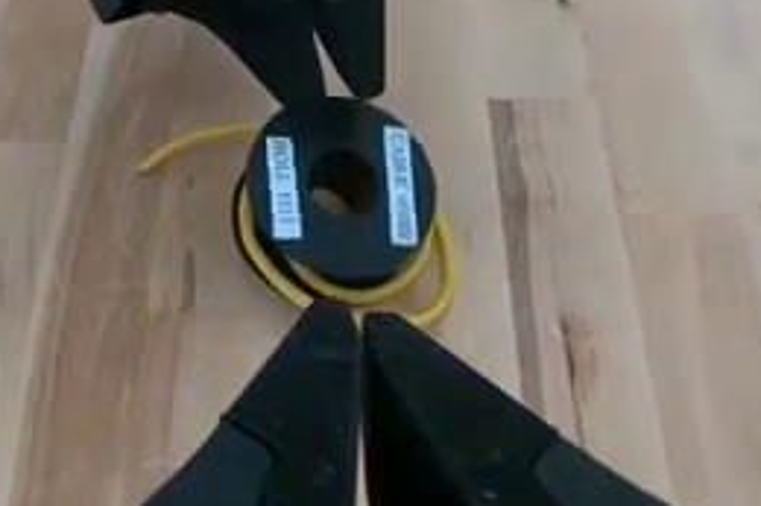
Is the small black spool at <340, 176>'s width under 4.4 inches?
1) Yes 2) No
1)
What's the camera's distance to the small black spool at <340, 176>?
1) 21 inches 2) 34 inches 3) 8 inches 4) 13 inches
4)
